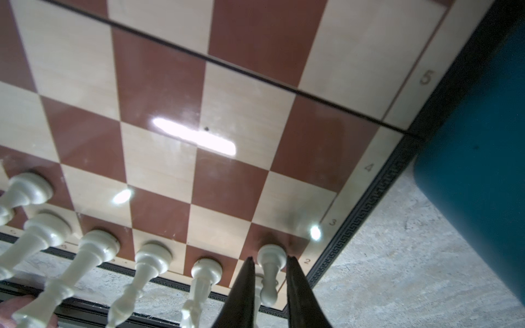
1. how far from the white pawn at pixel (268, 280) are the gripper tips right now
0.7 cm
